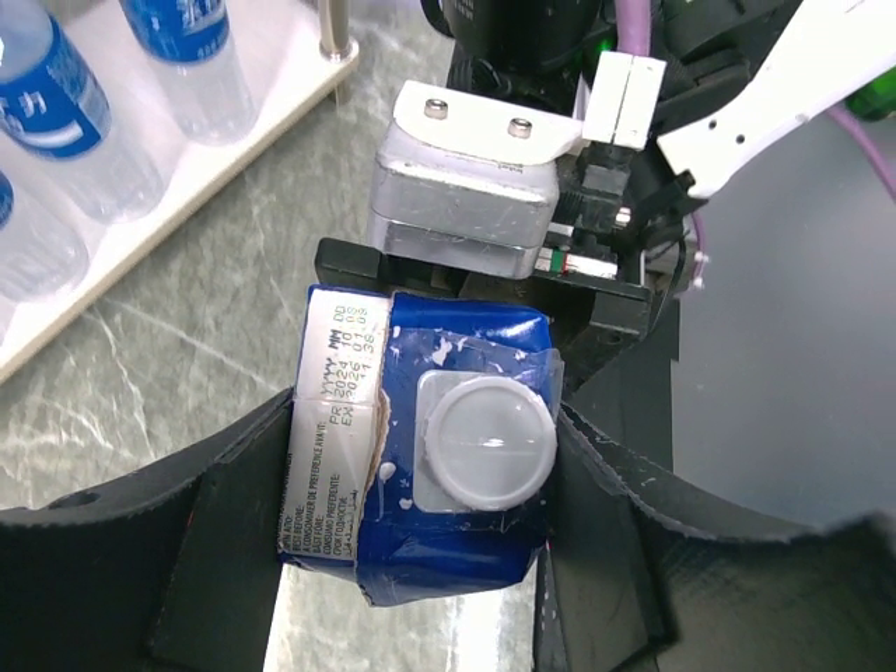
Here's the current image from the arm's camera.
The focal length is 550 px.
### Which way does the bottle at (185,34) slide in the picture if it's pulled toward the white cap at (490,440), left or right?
right

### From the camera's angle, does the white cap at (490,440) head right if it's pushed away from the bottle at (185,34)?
yes

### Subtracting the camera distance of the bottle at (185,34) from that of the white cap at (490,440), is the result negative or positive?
negative

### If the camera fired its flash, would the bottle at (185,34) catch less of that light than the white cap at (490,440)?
yes

